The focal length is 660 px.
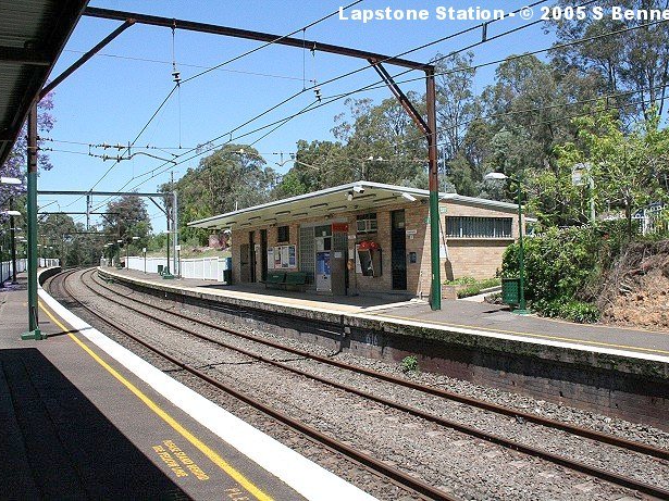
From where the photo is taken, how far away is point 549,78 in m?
48.1

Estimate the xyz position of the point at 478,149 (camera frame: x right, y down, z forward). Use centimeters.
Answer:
(1318, -929, 6104)

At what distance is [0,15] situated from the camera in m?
7.00

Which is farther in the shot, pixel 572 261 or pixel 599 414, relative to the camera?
pixel 572 261

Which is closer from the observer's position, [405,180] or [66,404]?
[66,404]

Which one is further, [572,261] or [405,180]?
[405,180]

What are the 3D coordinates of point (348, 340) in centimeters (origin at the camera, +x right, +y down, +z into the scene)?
(35, 226, 1664)

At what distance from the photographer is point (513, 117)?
5364 cm

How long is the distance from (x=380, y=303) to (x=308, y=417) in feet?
34.4

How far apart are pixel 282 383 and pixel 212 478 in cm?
654

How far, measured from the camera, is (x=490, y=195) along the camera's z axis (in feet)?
166

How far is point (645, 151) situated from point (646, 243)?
2.45 meters

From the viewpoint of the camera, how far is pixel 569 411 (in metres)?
10.3

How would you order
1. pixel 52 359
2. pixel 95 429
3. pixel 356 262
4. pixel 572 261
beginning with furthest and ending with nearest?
pixel 356 262 > pixel 572 261 > pixel 52 359 > pixel 95 429

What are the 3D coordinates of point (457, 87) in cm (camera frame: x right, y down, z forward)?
(1098, -1457, 5938)

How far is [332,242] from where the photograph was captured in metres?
26.1

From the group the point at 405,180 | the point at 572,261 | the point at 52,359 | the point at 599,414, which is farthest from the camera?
the point at 405,180

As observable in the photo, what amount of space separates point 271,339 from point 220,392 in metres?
7.72

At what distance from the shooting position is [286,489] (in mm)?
6190

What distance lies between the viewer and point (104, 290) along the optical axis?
46.4 metres

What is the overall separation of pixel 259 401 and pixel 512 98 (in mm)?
48699

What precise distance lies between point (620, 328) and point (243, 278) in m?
25.7

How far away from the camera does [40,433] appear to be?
26.4 feet
